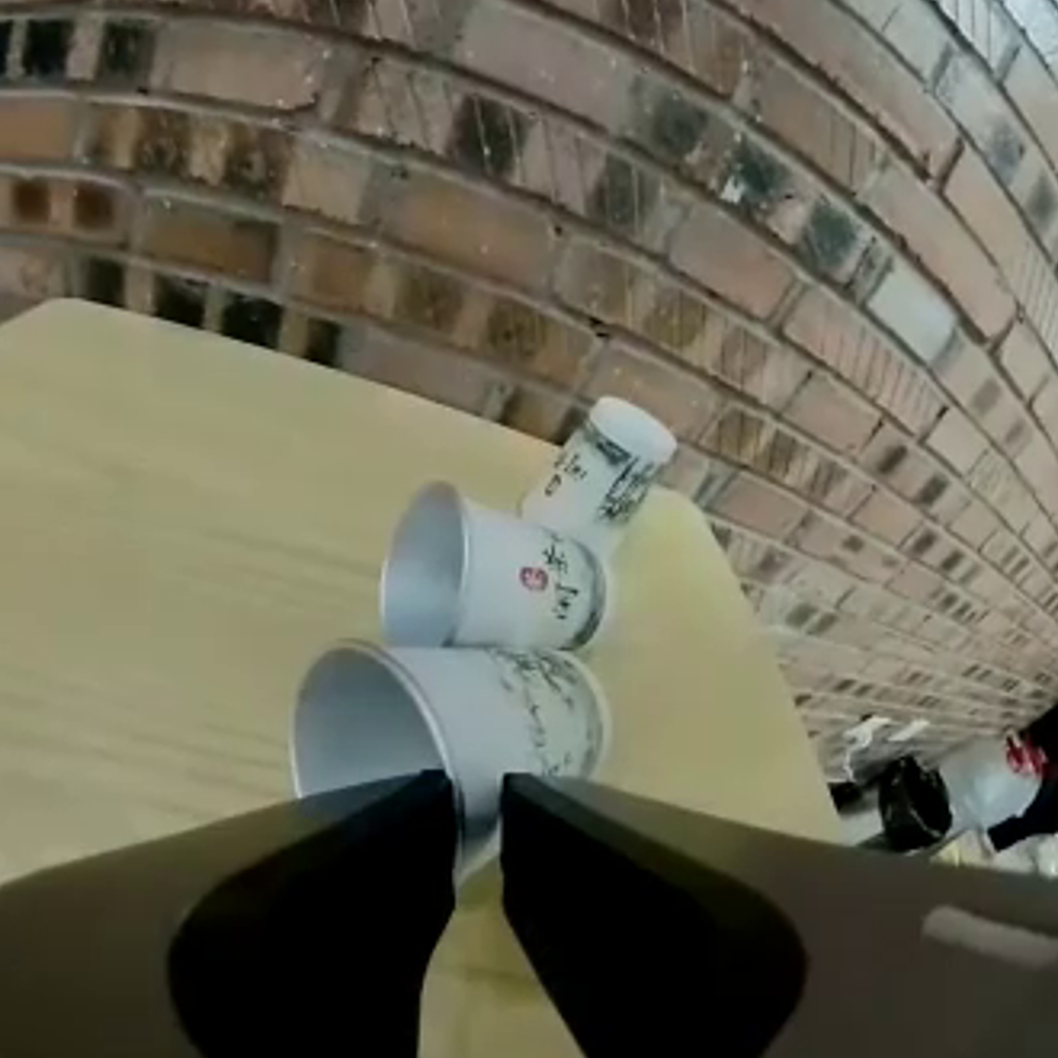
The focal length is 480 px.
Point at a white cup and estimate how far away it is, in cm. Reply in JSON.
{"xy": [472, 575], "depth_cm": 16.5}
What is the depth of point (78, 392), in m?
0.24
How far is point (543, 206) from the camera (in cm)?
29.1
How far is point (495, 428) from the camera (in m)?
0.40
